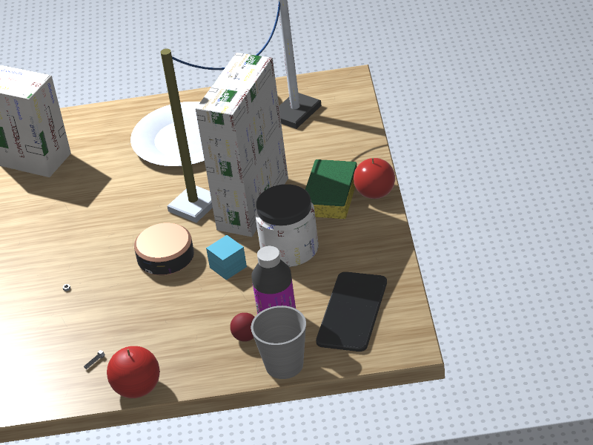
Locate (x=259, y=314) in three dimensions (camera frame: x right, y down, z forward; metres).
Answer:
(-0.050, 0.122, 1.967)

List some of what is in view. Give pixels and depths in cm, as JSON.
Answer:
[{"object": "can", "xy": [164, 248], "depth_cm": 215.0}, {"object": "box", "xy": [242, 141], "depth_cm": 210.4}]

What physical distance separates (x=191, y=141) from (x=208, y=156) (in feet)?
0.890

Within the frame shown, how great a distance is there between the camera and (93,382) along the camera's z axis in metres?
2.008

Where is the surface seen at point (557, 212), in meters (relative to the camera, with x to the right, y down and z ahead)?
(0.579, -0.022, 3.276)

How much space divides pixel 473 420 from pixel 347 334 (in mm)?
896

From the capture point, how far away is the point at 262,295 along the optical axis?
78.98 inches

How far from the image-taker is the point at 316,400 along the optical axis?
9.583ft

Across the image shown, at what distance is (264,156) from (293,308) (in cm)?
31.2

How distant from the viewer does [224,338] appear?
6.717 ft

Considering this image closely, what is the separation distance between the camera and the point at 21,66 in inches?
154.93

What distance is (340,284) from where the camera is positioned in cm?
209.5

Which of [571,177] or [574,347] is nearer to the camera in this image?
[574,347]

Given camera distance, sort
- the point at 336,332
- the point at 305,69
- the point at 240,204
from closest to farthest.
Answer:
1. the point at 336,332
2. the point at 240,204
3. the point at 305,69

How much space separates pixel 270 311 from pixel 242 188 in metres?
0.243

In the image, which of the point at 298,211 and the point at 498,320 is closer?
the point at 298,211

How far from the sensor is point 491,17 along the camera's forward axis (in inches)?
153.23

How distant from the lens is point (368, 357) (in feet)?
6.539
